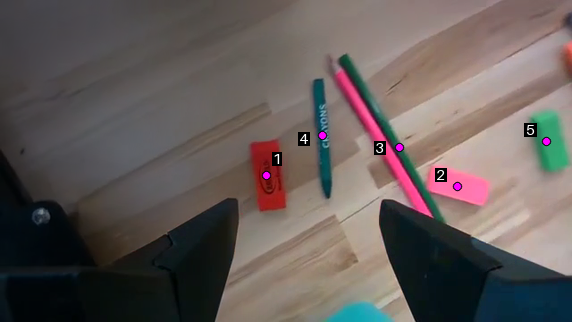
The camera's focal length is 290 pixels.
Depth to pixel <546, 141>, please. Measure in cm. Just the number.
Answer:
24.0
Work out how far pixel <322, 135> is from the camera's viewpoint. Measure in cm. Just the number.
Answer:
21.5
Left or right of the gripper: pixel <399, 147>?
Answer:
right
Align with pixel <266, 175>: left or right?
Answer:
left
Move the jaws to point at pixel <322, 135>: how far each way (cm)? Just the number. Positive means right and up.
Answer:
[+1.5, +0.2]
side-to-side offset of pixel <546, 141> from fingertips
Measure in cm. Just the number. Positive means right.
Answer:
+20.6
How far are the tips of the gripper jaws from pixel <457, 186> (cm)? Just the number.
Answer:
18.1
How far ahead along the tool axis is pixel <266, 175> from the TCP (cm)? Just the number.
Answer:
10.0
